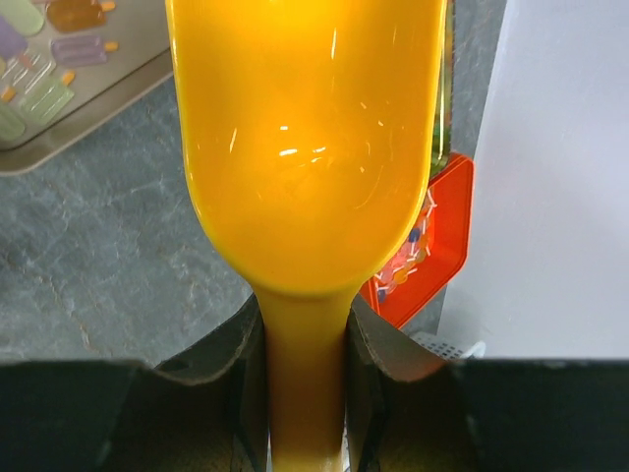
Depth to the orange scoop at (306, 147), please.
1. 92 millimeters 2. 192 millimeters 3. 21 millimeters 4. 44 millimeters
1
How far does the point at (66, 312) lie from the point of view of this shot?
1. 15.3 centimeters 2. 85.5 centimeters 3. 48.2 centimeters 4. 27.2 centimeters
4
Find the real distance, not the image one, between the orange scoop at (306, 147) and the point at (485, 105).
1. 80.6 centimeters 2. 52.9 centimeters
2
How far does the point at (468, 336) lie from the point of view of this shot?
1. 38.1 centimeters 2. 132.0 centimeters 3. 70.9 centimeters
3
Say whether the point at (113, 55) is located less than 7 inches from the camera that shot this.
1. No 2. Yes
1
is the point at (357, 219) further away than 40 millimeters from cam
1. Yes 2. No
1
